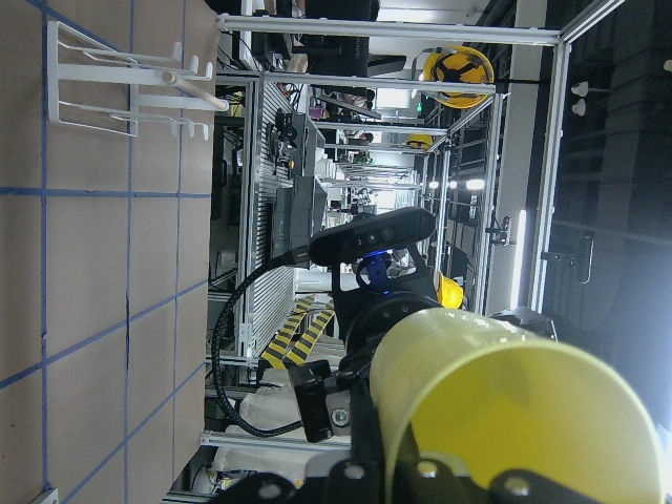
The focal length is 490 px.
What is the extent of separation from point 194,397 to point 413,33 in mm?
1154

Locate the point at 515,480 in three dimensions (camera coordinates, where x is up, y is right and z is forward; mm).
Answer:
(-57, 43, 119)

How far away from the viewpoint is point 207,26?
4.006 feet

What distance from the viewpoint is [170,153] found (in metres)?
1.06

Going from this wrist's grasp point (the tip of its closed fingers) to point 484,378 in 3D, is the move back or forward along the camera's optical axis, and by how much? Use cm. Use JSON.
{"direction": "forward", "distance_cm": 4.4}

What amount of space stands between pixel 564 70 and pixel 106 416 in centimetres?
134.6

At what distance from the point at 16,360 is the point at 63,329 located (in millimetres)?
102

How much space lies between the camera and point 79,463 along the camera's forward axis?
79.5cm

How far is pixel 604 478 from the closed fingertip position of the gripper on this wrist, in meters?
0.09

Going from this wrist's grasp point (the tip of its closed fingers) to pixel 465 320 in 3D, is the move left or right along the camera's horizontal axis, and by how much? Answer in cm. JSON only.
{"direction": "right", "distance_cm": 3.6}

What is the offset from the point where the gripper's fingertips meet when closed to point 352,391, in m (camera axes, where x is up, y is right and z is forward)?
(-0.002, -0.007, 0.051)

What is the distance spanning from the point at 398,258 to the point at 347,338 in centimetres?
6.6

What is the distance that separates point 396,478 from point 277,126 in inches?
73.16

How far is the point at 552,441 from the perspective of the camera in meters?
0.13

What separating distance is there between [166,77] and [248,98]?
1.07 meters

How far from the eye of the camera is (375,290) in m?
0.33

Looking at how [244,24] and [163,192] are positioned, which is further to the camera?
[244,24]

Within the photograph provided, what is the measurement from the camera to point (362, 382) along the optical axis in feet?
0.73

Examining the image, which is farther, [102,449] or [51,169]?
[102,449]

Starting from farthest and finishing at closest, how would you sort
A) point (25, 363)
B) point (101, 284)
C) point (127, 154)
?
1. point (127, 154)
2. point (101, 284)
3. point (25, 363)

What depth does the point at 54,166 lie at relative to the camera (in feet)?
2.21

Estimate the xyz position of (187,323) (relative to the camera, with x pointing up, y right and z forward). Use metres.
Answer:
(-0.188, -0.396, 1.254)

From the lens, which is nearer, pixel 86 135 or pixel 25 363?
pixel 25 363

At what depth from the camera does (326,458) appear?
0.434ft

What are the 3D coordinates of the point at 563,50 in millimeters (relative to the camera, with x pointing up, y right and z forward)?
(530, 588, 1279)

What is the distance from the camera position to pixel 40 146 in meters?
0.64

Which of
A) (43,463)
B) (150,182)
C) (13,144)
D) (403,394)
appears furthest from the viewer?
(150,182)
